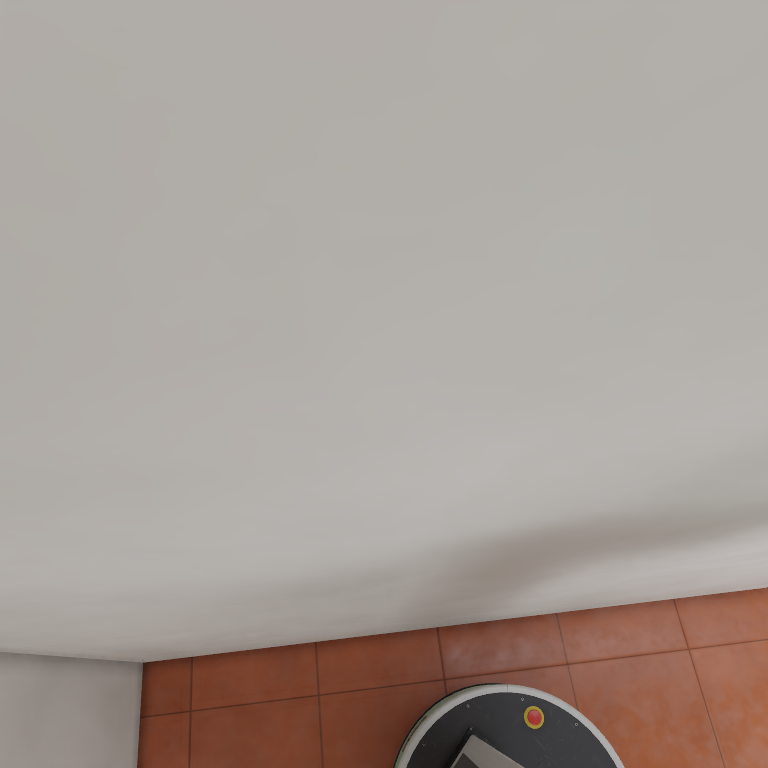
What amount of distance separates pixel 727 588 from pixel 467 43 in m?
1.935

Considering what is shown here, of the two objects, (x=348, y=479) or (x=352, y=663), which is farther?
(x=352, y=663)

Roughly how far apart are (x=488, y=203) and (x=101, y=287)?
0.127 metres

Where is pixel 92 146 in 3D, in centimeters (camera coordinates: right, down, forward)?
(-7.1, -5.8, 14.8)

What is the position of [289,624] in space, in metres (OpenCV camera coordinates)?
(-0.194, 0.493, 1.240)

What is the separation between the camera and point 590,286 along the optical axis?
22.9 centimetres

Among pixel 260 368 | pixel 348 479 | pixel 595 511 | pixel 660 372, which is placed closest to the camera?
pixel 260 368

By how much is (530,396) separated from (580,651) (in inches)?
67.30

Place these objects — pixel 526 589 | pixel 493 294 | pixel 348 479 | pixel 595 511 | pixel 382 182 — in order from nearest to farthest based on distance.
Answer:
1. pixel 382 182
2. pixel 493 294
3. pixel 348 479
4. pixel 595 511
5. pixel 526 589

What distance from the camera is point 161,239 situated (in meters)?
0.180

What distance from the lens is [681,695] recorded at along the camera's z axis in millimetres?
1709

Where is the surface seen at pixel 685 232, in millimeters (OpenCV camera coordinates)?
(103, -52, 206)

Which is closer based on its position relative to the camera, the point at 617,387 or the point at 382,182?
the point at 382,182

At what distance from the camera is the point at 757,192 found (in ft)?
0.628

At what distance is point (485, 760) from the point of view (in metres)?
1.129

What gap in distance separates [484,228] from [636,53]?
6.4 centimetres

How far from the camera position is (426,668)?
174.1cm

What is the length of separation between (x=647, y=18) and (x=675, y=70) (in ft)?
0.061

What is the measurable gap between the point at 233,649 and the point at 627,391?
164.1cm

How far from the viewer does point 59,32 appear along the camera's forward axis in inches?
4.84

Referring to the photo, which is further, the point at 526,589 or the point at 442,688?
the point at 442,688

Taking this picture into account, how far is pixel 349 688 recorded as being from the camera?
1.719m

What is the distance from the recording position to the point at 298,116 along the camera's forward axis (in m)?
0.147
